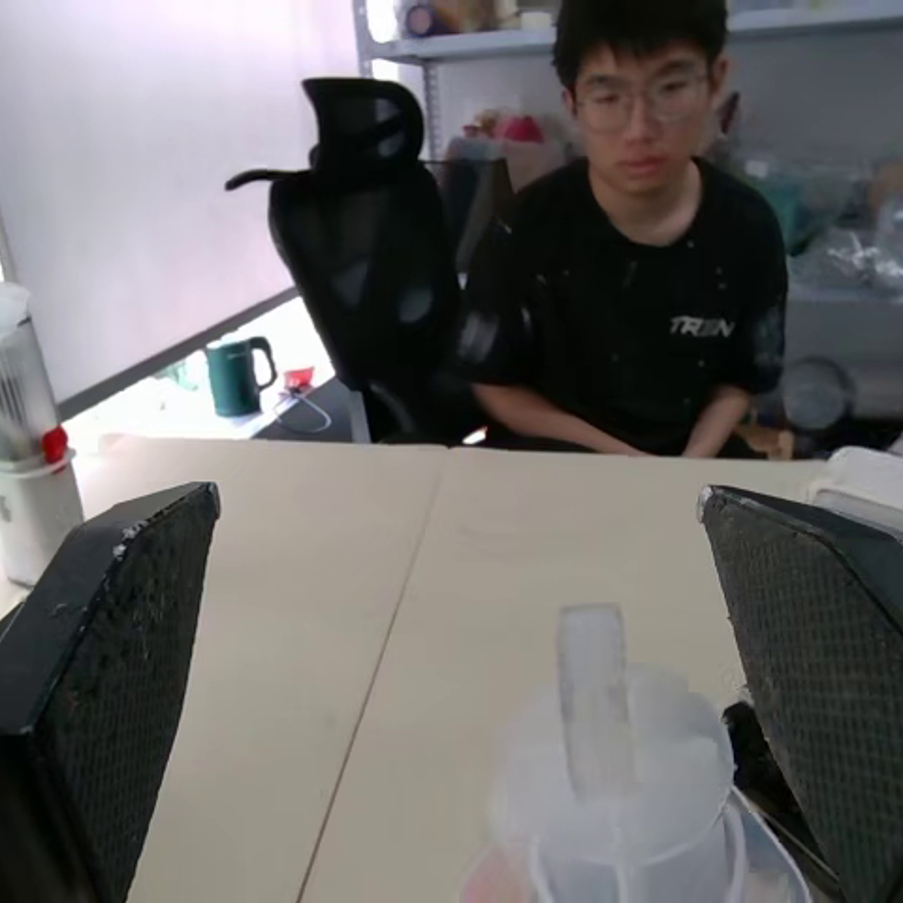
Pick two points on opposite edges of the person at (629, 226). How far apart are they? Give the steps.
True size ≈ 34.4 cm
Endpoints: (502, 223), (779, 231)
Size in pixels = √((779 − 502)² + (231 − 223)²) = 277 px
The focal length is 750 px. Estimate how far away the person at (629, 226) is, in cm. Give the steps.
Depth = focal length × true size / size in pixels = 750 × 34.4 / 277 = 93.1 cm
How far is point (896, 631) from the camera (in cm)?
6.4
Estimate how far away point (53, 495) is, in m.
0.52
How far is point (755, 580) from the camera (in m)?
0.09
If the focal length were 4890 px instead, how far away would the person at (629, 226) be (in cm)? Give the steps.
Depth = focal length × true size / size in pixels = 4890 × 34.4 / 277 = 607.3 cm
